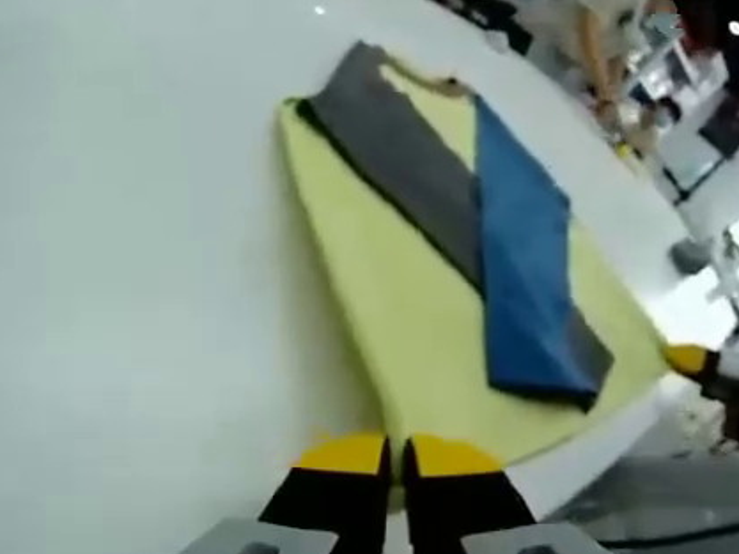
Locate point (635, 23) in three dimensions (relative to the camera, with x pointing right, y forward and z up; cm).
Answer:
(110.1, 101.7, 107.6)

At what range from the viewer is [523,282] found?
0.248m

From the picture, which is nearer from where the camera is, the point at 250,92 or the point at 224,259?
the point at 224,259

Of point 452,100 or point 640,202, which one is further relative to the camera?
point 640,202

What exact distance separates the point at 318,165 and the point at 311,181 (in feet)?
0.062

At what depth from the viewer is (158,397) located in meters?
0.124

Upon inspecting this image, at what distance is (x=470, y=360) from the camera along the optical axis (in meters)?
0.197

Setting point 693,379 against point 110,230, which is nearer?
point 110,230

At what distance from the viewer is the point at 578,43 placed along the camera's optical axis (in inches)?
45.24

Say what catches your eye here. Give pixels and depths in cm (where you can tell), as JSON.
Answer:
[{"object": "garment", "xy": [502, 243], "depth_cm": 26.7}, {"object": "white table", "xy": [50, 252]}, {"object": "pale yellow template", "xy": [404, 296], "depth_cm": 19.8}]

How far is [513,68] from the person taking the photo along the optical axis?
34.13 inches

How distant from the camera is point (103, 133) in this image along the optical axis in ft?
0.549

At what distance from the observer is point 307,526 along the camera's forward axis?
2.54 inches

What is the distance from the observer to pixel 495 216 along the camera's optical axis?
0.944ft

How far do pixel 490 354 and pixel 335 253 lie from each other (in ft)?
0.342

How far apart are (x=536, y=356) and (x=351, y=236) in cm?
13.4

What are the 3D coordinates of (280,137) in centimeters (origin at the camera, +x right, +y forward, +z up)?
(-6.0, 23.5, 9.3)

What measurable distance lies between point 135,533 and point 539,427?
0.217 meters
